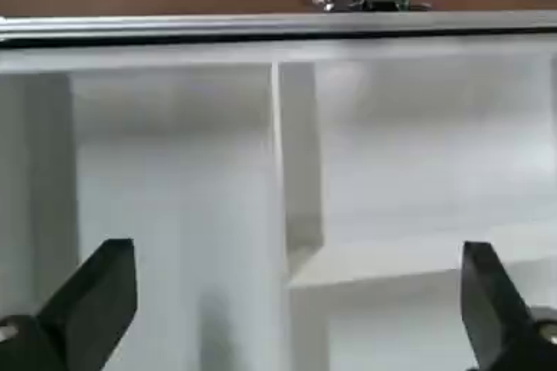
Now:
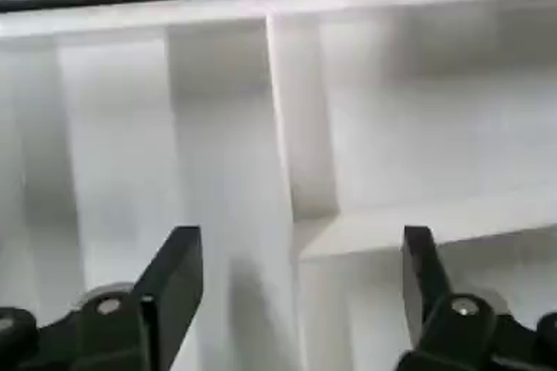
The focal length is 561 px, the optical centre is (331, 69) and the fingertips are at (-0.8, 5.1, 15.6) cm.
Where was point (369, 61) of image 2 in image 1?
[360, 105]
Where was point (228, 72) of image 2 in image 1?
[229, 110]
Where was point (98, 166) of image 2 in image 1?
[101, 184]
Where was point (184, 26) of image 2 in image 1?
[194, 68]
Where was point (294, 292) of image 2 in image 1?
[281, 317]
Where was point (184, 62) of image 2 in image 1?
[191, 99]
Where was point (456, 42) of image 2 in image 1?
[438, 93]
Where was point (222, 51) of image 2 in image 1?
[226, 90]
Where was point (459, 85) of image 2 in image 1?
[439, 132]
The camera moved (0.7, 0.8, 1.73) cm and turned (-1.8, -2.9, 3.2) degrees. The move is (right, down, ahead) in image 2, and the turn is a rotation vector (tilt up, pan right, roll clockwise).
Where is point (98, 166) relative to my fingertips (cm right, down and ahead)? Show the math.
Same point in image 1: (101, 184)
Lens distortion: small
Without the rotation = (101, 184) rotated by (1.8, 2.9, -3.2) degrees = (141, 175)
Parallax in x = 141 − 98 = 43 px
Pixels from centre = 141 − 331 = -190 px
Depth = (focal length × move right − pixels from centre × move ahead) ÷ parallax = (561 × 0.7 − (-190) × 1.73) ÷ 43 = (392.7 − (-328.7)) ÷ 43 = 721.4 ÷ 43 = 16.8 cm
Right of the camera = (x − centre x) × depth ÷ focal length = (98 − 331) × 16.8 ÷ 561 = -7.0 cm
Down from the camera = (y − centre y) × depth ÷ focal length = (166 − 69) × 16.8 ÷ 561 = 2.9 cm
From the fingertips = (right, down, depth) − fingertips = (-7.0, 2.9, 16.8) − (-0.8, 5.1, 15.6) = (-6.2, -2.2, 1.2) cm
Between the fingers? no
